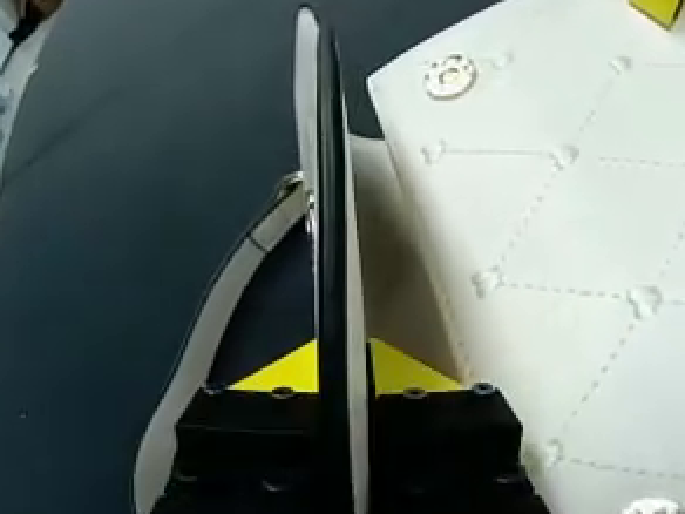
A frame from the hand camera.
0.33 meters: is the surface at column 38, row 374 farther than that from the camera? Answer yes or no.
No

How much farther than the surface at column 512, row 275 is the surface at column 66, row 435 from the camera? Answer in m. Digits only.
0.095

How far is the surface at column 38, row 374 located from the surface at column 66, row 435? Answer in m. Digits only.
0.050

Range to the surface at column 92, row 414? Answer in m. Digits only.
0.211

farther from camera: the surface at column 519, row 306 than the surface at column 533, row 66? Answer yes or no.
No

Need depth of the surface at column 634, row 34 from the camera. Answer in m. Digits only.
0.127

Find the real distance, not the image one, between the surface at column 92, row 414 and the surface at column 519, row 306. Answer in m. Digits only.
0.200

